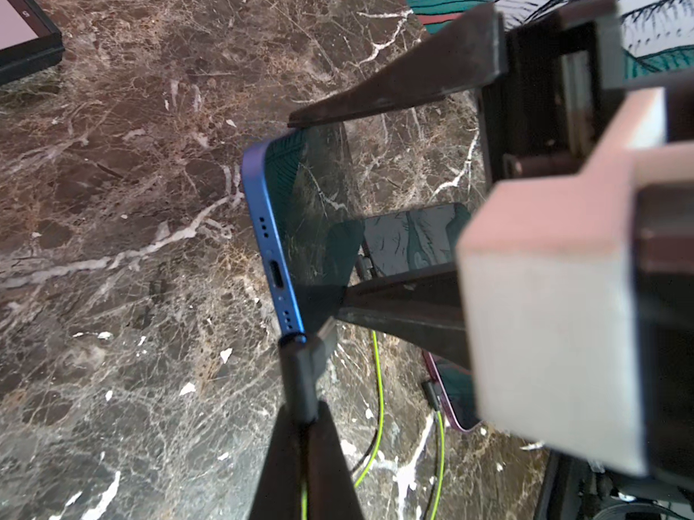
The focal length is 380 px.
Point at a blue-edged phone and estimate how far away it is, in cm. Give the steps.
Location: (296, 169)
Endpoints: (289, 132), (325, 320)
Span in pixels = sqrt((325 - 289)^2 + (320 - 132)^2) = 191 px
Real span: about 6.3 cm
Depth = focal length * real span / span in pixels = 380 * 6.3 / 191 = 12.5 cm
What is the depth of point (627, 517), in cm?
34.9
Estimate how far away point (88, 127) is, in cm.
25.0
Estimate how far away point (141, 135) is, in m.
0.27
